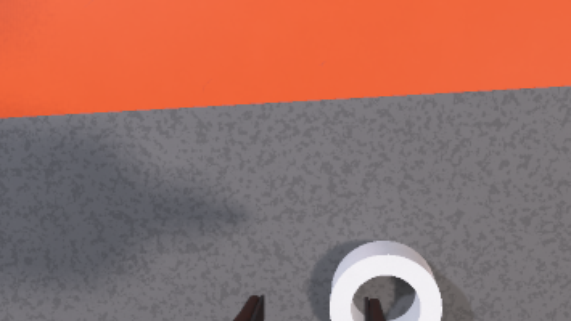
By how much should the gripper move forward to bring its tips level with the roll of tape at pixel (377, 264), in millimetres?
71 mm
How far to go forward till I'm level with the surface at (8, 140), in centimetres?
9.1 cm
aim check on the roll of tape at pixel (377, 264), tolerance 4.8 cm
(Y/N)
Y
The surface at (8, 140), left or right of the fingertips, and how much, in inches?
left by 6.0 in
